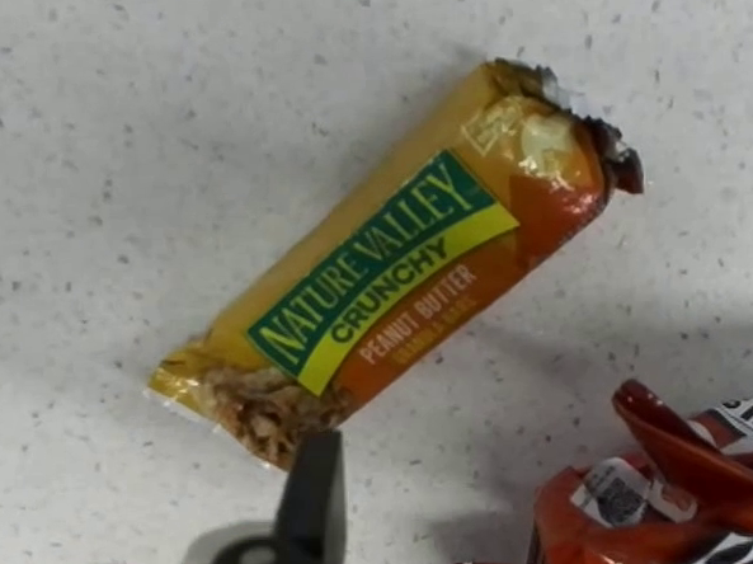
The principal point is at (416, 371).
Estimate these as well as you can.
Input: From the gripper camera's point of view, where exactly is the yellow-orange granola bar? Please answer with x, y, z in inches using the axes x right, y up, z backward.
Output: -0.3, 1.0, -8.7
